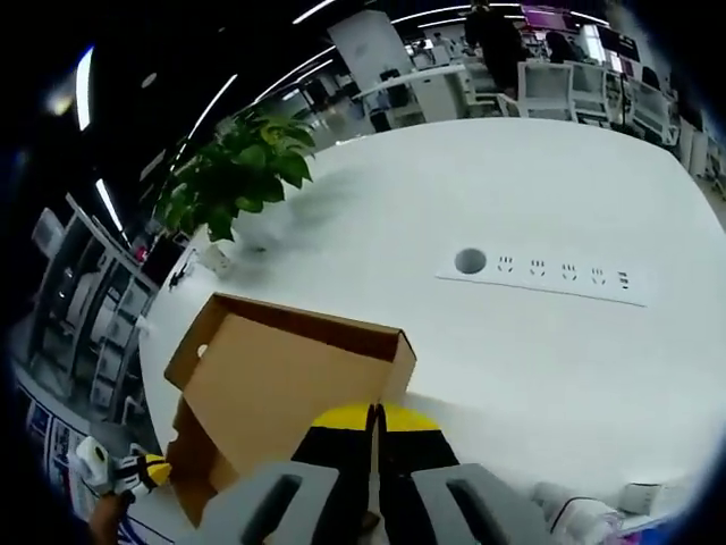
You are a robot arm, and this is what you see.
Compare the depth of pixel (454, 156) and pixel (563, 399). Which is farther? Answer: pixel (454, 156)
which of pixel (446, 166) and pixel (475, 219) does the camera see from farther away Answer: pixel (446, 166)
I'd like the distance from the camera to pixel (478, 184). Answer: about 36.4 centimeters
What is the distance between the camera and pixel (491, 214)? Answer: about 31.4 centimeters
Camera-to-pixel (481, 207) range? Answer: about 33.0 centimeters
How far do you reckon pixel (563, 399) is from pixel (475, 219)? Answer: about 26.5 centimeters
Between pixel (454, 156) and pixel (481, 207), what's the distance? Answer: about 20.7 centimeters
